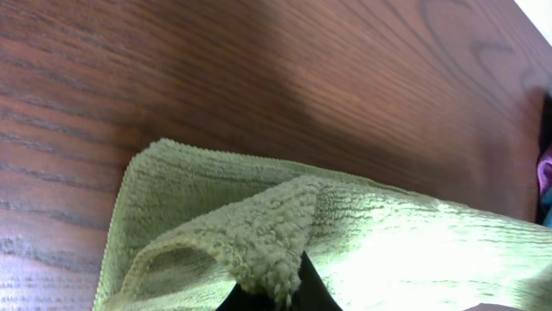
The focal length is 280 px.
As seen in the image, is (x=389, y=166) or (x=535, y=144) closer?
(x=389, y=166)

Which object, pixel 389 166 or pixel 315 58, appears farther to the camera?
pixel 389 166

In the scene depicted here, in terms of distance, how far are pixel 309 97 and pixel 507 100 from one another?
330 mm

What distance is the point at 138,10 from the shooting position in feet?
0.454

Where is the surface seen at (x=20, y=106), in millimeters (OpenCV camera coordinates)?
(-105, -20, 116)

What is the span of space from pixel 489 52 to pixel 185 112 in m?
0.369

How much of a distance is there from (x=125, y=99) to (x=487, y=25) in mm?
398

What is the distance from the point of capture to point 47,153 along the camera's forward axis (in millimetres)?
121

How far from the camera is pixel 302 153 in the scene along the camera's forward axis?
192 millimetres

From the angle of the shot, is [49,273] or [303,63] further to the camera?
[303,63]

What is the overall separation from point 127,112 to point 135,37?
0.037 meters

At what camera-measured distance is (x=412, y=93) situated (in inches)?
10.09

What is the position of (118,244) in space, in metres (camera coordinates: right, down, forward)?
(-0.075, 0.042, 0.133)

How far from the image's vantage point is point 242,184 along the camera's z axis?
16.3 centimetres

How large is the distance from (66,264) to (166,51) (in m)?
0.110

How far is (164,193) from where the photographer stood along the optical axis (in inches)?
5.64

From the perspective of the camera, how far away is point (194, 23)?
153 millimetres

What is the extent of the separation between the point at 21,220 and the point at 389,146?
0.785 ft

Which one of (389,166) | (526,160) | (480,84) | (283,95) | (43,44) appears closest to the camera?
(43,44)

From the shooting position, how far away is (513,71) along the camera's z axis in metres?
0.371

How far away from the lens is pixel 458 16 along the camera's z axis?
0.971 ft

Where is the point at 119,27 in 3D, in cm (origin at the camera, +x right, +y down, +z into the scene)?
(-7.4, -6.1, 13.4)

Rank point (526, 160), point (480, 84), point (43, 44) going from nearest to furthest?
point (43, 44) → point (480, 84) → point (526, 160)
